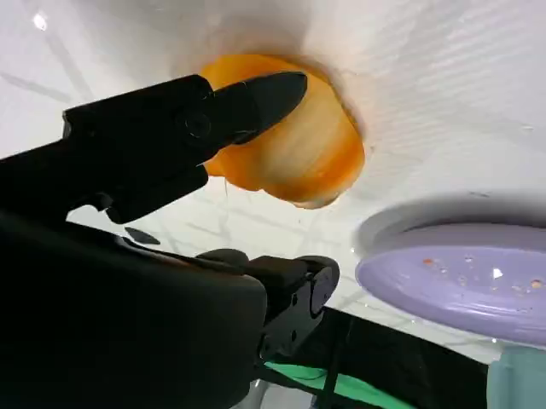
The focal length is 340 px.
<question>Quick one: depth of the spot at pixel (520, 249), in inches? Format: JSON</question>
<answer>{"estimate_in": 6.2}</answer>
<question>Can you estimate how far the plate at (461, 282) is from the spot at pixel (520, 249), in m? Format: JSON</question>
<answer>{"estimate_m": 0.119}</answer>
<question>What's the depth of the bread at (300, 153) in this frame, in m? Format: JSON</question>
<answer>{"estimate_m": 0.136}</answer>
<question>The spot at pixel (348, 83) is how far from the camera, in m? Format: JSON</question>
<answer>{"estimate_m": 0.137}</answer>
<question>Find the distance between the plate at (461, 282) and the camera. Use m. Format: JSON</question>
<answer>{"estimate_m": 0.265}</answer>
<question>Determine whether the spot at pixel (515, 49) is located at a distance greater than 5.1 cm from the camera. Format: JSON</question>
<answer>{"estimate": true}</answer>
